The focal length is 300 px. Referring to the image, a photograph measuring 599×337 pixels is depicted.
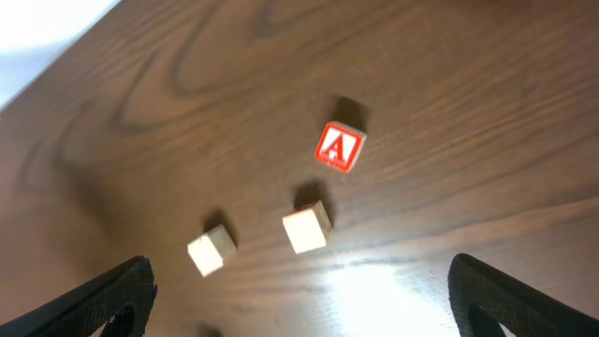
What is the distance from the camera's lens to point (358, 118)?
253 millimetres

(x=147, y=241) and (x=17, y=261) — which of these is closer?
(x=147, y=241)

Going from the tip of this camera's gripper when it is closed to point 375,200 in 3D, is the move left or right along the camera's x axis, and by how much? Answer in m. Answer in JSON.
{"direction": "right", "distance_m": 0.068}

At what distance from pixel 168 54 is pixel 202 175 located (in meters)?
0.125

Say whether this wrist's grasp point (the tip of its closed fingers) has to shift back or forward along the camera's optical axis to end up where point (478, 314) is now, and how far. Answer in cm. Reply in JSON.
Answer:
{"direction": "back", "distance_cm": 1.8}

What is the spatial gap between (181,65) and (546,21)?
0.977 feet

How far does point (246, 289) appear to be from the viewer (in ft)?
1.040

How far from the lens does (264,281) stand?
0.308 metres

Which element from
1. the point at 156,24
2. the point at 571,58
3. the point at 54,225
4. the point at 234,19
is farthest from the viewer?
the point at 54,225

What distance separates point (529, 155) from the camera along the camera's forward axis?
21.8 centimetres

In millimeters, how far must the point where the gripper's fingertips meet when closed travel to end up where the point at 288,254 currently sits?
206

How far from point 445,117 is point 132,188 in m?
0.328

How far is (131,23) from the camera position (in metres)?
0.310

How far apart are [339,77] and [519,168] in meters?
0.152

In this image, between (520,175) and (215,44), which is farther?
(215,44)

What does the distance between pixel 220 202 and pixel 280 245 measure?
0.246 ft

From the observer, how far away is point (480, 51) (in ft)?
0.713

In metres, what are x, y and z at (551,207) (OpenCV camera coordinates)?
(0.185, 0.029, 0.219)

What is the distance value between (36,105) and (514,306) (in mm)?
496

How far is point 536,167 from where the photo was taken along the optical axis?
217 millimetres

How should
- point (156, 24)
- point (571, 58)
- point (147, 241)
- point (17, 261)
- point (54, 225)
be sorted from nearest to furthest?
point (571, 58) < point (156, 24) < point (147, 241) < point (54, 225) < point (17, 261)

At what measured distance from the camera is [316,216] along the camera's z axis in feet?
0.817

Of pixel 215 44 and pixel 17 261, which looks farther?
pixel 17 261

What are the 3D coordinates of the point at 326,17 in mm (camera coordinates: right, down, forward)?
(24, -123, 248)

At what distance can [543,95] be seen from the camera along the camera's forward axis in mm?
210

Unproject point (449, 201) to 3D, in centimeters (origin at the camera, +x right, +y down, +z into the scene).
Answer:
(12.2, 2.7, 24.0)

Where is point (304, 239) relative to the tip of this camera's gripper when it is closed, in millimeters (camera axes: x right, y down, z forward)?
(7, 25, 158)
